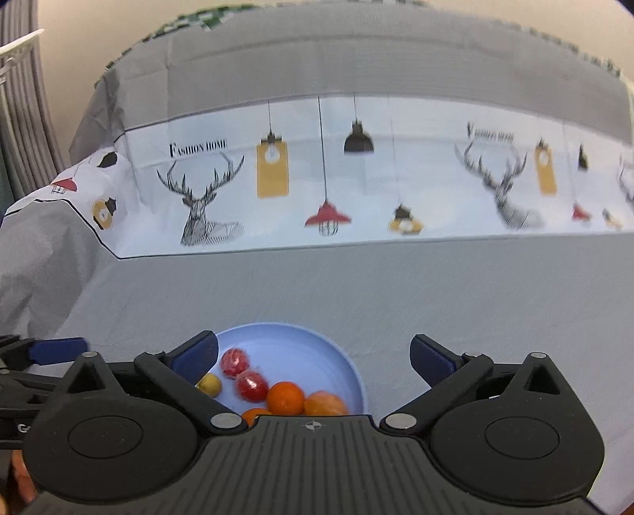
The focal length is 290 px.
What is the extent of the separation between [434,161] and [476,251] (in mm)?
202

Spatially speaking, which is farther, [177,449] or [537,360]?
[537,360]

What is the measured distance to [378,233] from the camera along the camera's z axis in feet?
1.602

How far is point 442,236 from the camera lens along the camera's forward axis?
474mm

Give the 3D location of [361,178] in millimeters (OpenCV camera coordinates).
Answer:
(87, -162, 529)

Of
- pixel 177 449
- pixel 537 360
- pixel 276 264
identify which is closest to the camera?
pixel 177 449

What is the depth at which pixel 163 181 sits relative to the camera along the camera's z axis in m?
0.551

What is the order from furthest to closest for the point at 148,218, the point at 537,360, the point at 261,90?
the point at 148,218, the point at 261,90, the point at 537,360

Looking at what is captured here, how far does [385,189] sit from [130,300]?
18.95 inches

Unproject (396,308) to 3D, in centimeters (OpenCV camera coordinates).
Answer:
(10.3, 5.3, 36.1)

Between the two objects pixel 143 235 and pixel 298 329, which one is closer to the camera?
pixel 298 329

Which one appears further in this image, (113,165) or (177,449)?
(113,165)

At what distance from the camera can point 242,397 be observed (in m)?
0.264

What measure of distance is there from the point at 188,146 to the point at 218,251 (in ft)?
0.800

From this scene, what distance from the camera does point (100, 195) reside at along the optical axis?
456 millimetres

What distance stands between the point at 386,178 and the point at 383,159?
0.128ft

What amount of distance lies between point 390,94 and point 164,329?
560 mm

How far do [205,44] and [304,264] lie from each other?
50.6 cm

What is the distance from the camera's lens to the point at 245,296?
1.298ft

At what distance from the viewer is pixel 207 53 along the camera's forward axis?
0.465m

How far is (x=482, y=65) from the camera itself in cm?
45.4

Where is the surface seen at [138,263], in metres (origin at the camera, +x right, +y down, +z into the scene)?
(-0.320, -0.004, 0.473)

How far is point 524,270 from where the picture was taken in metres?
0.390
